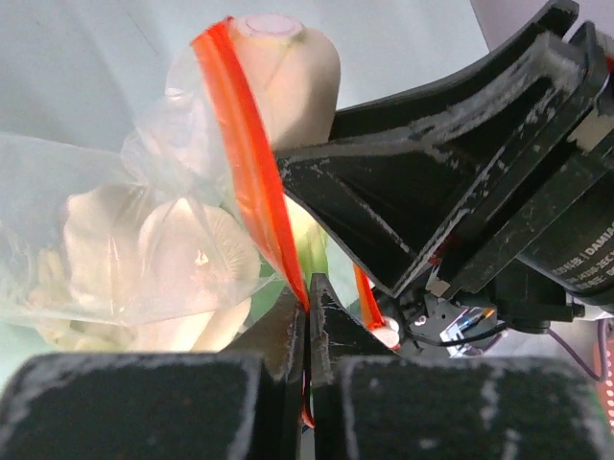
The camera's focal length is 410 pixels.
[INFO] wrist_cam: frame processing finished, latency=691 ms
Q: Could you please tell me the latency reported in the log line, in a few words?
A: 691 ms
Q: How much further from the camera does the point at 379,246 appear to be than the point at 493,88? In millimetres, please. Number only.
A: 45
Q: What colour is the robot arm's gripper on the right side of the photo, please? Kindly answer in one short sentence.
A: The gripper is black.
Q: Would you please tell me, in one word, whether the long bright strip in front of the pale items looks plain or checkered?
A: Plain
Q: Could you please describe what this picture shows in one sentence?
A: Black robot gripper parts are close to a clear plastic bag with pale, rounded items in it and a bright strip running alongside, all above a light surface.
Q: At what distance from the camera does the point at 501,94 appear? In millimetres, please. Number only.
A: 112
